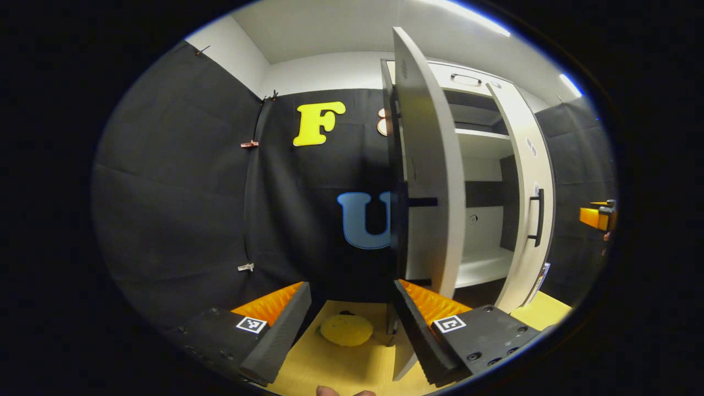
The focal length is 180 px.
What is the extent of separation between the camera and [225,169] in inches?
26.69

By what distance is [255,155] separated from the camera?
33.87 inches

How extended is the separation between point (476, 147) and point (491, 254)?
1.618 feet

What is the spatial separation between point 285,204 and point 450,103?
0.931 meters

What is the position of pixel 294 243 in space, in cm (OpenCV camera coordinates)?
(-31.3, 27.2, 90.9)

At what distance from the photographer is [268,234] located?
875 mm

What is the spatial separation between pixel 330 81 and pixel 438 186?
120.9cm

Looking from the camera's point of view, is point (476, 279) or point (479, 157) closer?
point (476, 279)

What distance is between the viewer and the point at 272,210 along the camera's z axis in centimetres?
88.6

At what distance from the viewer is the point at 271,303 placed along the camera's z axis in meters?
0.096

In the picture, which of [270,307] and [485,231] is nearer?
[270,307]

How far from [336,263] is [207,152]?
0.917 meters

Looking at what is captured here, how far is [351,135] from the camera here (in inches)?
35.92

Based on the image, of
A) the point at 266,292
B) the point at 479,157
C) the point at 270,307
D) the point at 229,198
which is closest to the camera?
the point at 270,307

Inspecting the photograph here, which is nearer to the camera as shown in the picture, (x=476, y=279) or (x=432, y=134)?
(x=432, y=134)

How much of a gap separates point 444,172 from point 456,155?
21 mm

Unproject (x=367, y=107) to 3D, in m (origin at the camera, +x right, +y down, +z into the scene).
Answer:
(0.094, -0.629, 0.910)

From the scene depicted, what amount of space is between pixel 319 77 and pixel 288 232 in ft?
3.925

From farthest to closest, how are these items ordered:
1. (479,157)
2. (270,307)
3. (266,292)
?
(266,292) → (479,157) → (270,307)

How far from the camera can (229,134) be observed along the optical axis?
2.209ft

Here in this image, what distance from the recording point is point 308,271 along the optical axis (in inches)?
36.02

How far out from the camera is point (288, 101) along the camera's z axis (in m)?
0.930

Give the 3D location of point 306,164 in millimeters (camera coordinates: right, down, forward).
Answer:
(-246, -225, 917)
